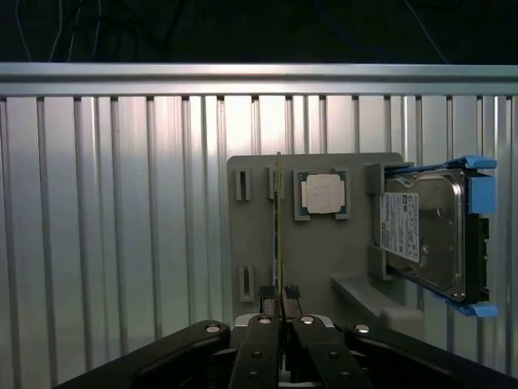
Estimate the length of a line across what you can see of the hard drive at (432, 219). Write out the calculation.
Real span: about 10.0 cm
Edges: (432, 170), (434, 291)
Span in pixels = sqrt((434 - 432)^2 + (291 - 170)^2) = 121 px
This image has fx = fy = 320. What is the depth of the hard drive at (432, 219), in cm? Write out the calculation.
Depth = focal length * real span / span in pixels = 320 * 10.0 / 121 = 26.4 cm
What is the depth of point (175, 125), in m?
0.36
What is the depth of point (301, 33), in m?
1.17
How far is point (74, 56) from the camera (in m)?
1.14
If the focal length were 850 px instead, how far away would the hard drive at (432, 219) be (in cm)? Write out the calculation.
Depth = focal length * real span / span in pixels = 850 * 10.0 / 121 = 70.2 cm
